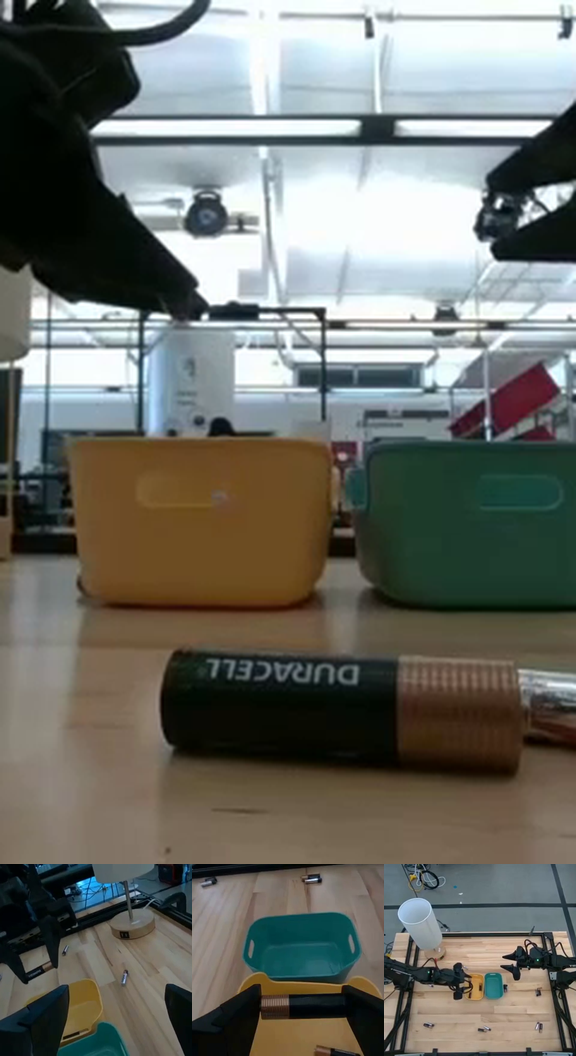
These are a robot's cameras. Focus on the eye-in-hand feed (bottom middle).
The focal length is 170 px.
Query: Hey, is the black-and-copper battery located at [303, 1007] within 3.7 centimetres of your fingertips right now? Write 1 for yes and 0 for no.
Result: 1
